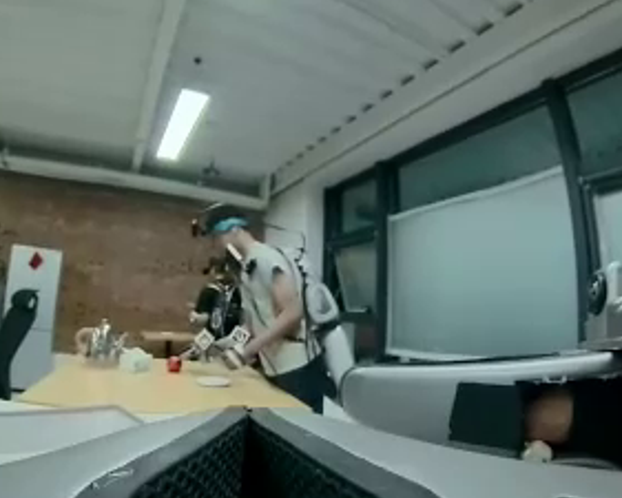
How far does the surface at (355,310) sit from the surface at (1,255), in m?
Around 4.056 m.
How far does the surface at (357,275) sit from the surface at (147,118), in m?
Around 2.603 m.
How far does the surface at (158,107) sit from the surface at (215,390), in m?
Around 2.612 m.
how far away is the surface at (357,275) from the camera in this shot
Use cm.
Around 360.5 cm.
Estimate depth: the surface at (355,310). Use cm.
Around 357.1 cm.
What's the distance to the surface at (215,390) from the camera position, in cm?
Around 127.9 cm.
